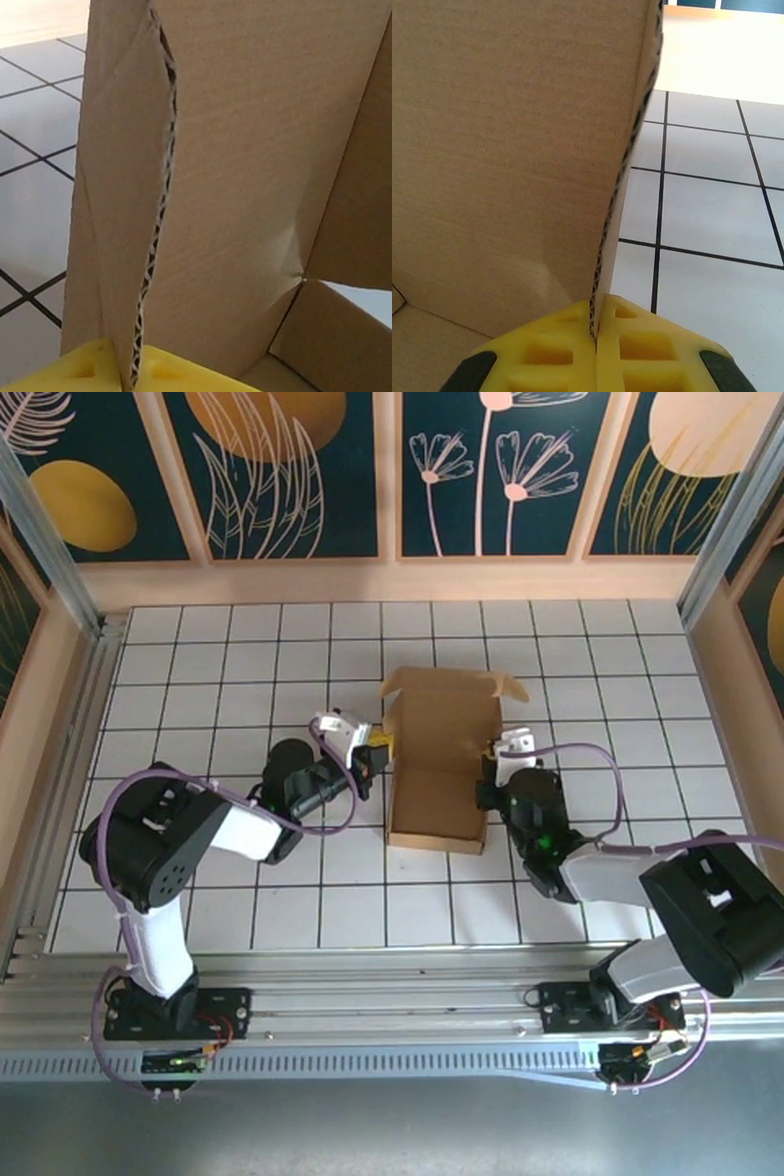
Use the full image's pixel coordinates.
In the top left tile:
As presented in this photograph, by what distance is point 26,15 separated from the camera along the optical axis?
546 mm

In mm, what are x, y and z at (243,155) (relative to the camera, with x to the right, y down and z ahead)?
(13, -12, 156)

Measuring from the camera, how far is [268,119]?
0.16m

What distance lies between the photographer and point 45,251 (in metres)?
0.29

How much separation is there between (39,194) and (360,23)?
234 millimetres

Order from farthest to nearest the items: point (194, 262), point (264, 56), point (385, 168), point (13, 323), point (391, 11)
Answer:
point (13, 323)
point (385, 168)
point (391, 11)
point (194, 262)
point (264, 56)

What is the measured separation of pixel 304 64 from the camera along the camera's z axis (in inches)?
6.24

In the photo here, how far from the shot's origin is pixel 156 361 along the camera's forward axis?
86mm

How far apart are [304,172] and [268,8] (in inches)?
2.98

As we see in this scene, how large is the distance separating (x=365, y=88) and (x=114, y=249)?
147 millimetres

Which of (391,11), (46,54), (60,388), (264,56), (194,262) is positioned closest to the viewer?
(60,388)

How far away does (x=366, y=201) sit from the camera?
0.22m

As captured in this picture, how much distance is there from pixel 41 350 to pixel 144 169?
0.20 meters

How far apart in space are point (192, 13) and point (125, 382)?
0.251 feet

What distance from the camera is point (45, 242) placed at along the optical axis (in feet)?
0.99

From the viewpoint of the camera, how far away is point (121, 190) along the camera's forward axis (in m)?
0.08

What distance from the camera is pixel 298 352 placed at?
26.5cm

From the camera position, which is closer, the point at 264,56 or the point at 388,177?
the point at 264,56

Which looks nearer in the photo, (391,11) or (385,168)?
(391,11)

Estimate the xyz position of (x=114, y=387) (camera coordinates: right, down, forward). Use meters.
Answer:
(-0.012, 0.028, 0.075)

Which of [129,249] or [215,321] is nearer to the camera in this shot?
[129,249]

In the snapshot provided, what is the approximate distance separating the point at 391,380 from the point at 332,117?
12.4 centimetres

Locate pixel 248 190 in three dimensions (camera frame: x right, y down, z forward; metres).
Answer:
(0.016, -0.002, 0.168)
